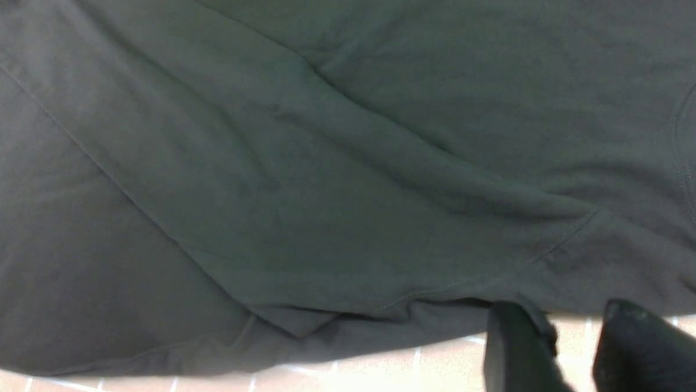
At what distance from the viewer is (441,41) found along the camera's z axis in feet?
1.28

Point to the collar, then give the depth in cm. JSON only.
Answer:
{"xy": [691, 173], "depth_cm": 33.3}

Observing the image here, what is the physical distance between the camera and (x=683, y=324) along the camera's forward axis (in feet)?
1.00

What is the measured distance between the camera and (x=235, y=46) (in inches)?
16.29

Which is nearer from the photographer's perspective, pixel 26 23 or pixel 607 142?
pixel 607 142

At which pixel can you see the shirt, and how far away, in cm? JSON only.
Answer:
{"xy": [329, 156], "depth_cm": 37.1}

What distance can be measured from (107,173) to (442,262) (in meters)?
0.24

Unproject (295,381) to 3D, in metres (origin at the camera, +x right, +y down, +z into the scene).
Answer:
(-0.032, 0.113, 0.326)

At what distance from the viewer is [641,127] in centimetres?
34.8

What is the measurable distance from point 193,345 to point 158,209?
9.8 centimetres

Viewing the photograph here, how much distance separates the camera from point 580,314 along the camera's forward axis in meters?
0.32

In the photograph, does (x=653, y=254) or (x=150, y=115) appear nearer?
(x=653, y=254)

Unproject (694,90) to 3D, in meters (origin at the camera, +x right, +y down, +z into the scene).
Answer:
(0.231, -0.070, 0.350)

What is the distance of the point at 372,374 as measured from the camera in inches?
12.64

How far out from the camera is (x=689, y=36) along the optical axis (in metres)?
0.36

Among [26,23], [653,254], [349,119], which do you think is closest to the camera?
[653,254]

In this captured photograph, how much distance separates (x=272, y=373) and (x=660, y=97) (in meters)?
0.31

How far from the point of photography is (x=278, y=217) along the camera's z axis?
1.184 feet

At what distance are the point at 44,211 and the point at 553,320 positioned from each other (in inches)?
13.84
